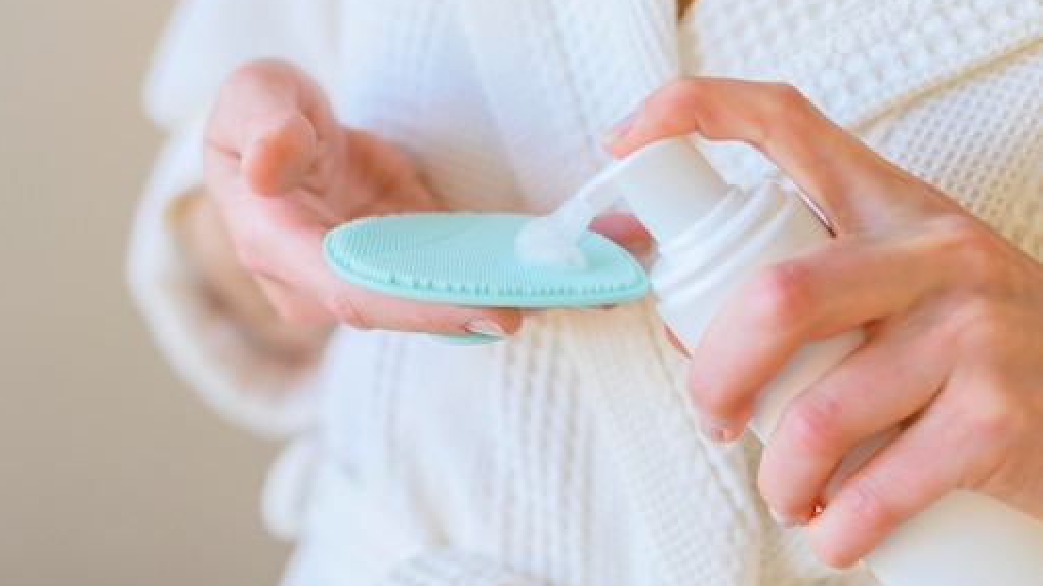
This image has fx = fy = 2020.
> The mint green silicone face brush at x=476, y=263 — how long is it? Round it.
Approximately 8cm.
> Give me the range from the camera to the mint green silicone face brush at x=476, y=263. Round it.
Approximately 53cm.
